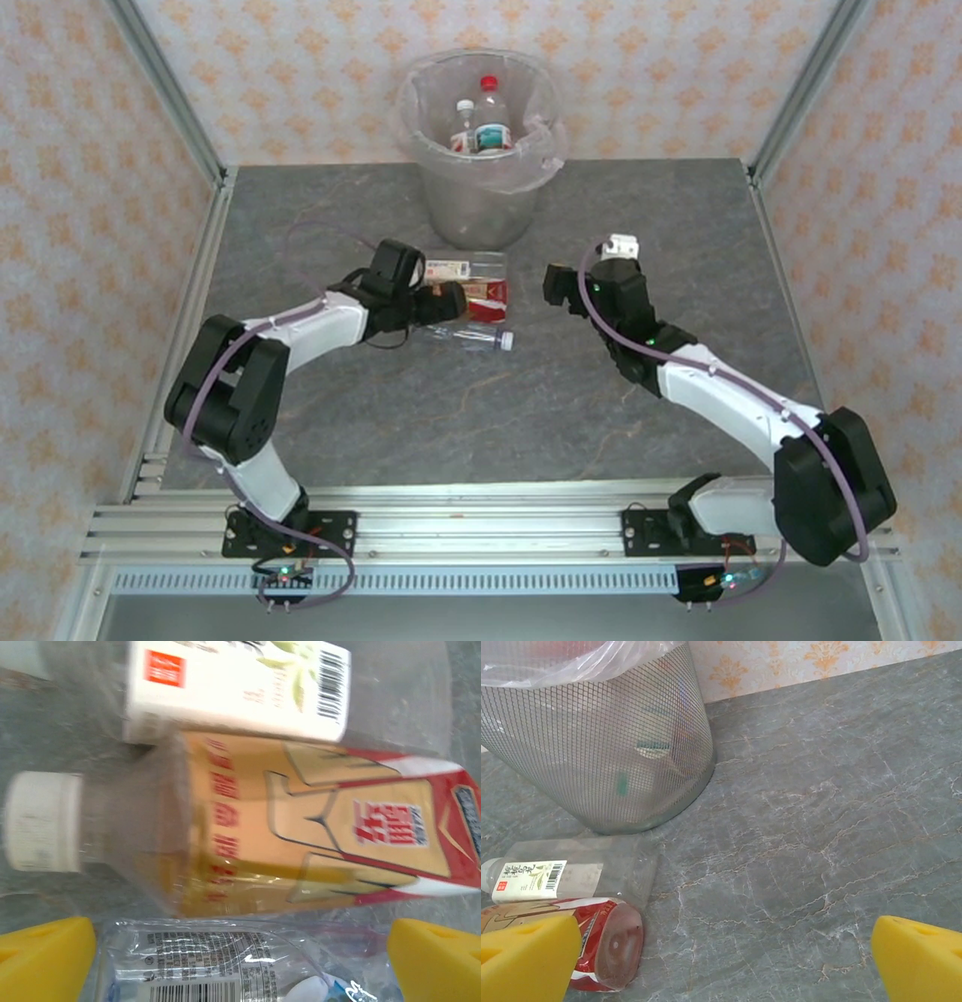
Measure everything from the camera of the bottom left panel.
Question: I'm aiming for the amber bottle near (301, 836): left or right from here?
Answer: right

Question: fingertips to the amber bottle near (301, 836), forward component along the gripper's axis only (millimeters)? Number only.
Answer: 9

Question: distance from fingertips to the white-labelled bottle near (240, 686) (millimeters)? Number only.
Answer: 80

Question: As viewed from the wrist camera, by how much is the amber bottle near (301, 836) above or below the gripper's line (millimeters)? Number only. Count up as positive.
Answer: 29

